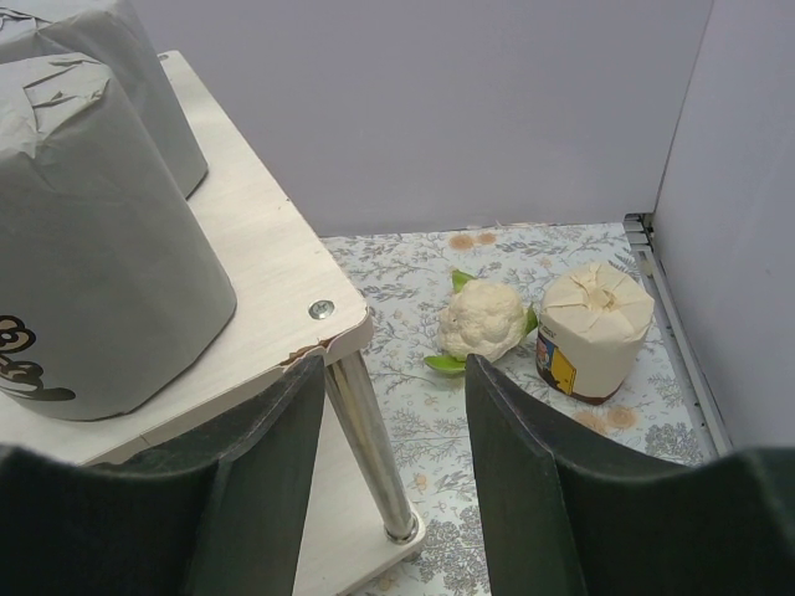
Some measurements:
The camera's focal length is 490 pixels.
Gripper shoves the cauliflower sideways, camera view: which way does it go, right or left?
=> right
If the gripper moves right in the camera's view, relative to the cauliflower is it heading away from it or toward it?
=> toward it
